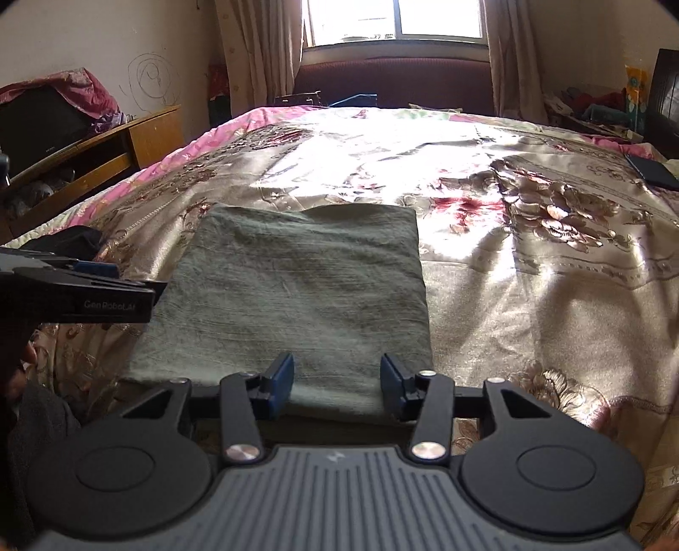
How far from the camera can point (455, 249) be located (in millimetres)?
276

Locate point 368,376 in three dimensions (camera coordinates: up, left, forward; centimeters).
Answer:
(-5.0, -1.7, 16.3)

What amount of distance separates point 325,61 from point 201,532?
2.496 meters

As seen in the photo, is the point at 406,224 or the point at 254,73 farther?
the point at 254,73

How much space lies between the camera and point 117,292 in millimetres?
142

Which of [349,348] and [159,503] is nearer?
[159,503]

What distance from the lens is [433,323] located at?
0.701ft

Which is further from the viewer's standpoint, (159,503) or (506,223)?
(506,223)

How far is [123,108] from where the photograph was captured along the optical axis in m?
1.382

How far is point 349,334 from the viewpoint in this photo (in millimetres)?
188

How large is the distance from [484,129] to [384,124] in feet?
0.927

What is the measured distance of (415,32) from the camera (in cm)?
173.4

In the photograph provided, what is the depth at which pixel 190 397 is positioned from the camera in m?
0.079

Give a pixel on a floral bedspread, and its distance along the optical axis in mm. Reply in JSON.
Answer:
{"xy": [531, 297], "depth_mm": 212}

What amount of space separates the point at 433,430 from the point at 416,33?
2577 millimetres

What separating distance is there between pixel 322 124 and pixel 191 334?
0.833 metres

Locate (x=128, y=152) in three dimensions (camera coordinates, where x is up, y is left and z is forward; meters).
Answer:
(0.569, 0.902, 1.073)

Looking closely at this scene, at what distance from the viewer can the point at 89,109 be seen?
1033mm
